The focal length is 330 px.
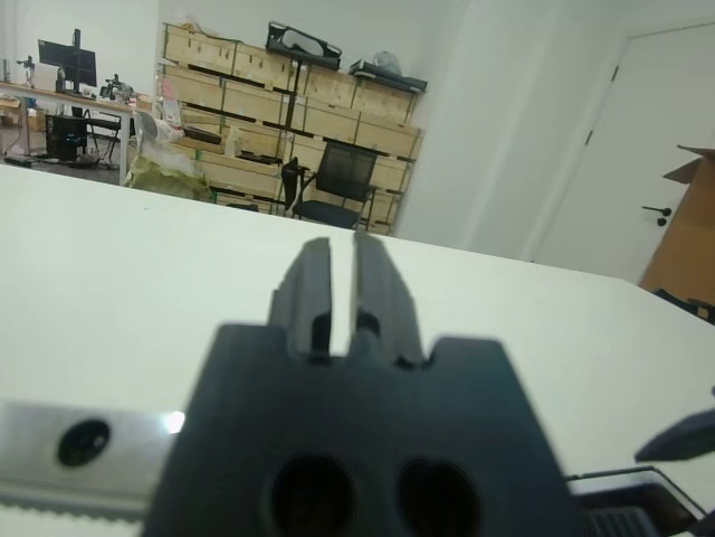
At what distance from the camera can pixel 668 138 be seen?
1.608m

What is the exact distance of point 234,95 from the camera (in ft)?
7.699

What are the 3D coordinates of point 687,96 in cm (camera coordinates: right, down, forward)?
(170.4, -85.4, 153.1)

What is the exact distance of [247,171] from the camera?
244.3cm

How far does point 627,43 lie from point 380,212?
1834mm

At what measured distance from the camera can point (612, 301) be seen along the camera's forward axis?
0.565 meters

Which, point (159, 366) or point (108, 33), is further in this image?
point (108, 33)

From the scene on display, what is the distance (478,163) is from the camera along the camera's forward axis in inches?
91.11

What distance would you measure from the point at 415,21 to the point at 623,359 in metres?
3.156

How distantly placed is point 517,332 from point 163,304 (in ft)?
1.171

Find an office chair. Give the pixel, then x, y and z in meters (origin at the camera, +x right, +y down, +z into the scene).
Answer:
[334,178], at (-0.044, -0.641, 2.292)

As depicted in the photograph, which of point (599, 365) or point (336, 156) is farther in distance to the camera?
point (336, 156)

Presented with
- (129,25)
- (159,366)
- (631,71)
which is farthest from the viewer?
(129,25)

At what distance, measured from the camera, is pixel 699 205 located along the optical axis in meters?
1.217

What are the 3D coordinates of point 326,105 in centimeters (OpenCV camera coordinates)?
(-10.1, -118.1, 236.0)

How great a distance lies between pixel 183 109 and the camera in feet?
7.749

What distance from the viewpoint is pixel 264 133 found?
2429 millimetres

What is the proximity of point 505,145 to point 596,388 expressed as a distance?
7.780ft
